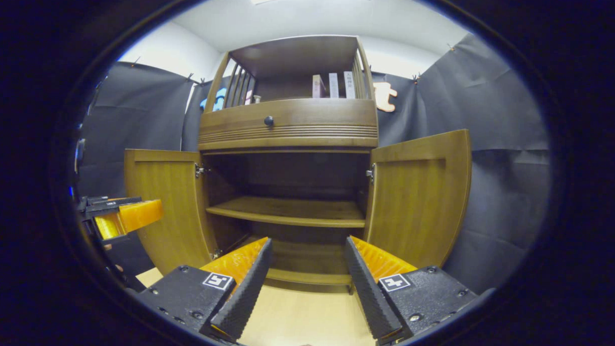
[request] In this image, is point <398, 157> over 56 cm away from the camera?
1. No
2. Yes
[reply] 1. No
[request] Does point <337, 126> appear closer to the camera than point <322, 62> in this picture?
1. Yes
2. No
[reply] 1. Yes
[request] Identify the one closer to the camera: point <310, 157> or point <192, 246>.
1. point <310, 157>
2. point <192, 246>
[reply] 2. point <192, 246>
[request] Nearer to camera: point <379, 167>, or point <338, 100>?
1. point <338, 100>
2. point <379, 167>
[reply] 2. point <379, 167>
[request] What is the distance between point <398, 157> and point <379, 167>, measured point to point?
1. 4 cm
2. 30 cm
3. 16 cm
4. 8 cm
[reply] 4. 8 cm
